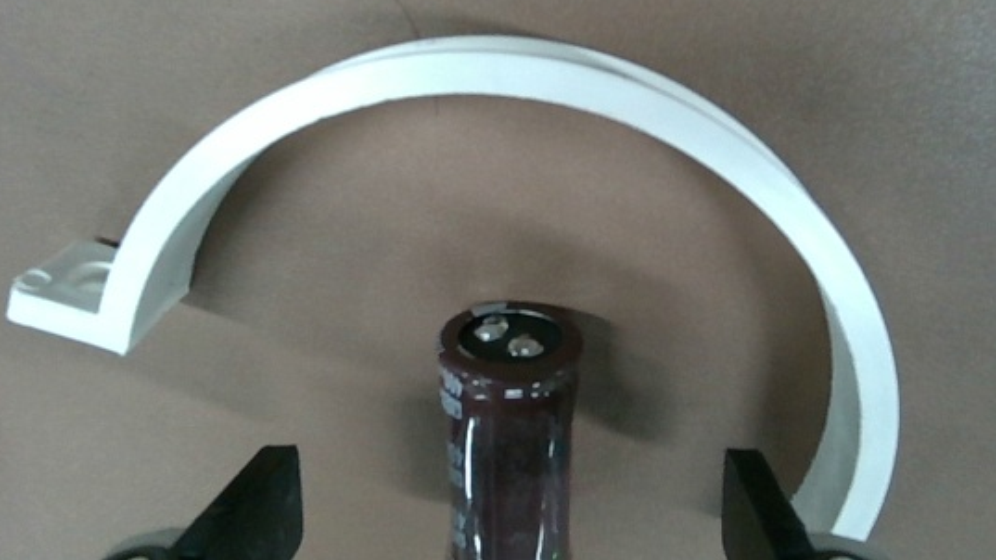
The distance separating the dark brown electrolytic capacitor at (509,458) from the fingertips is 0.026 metres.
